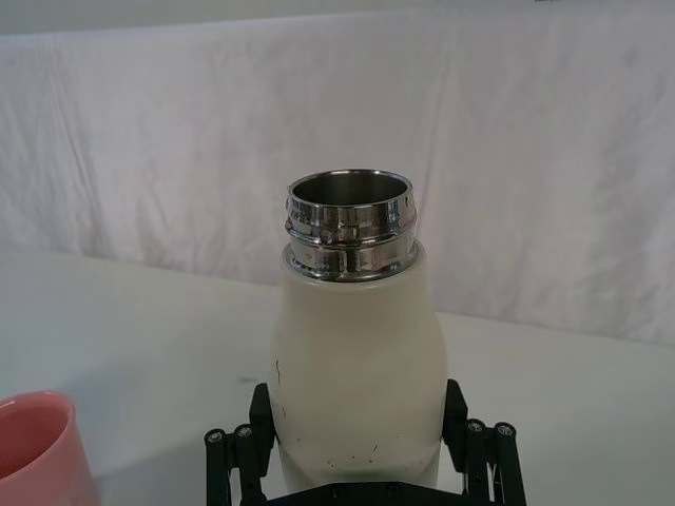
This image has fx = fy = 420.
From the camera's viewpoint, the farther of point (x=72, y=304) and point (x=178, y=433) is point (x=72, y=304).
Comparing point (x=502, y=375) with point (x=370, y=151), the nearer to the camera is point (x=502, y=375).
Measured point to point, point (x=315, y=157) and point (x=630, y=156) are 33.3cm apart.
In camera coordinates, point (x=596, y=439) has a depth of 31.3cm.
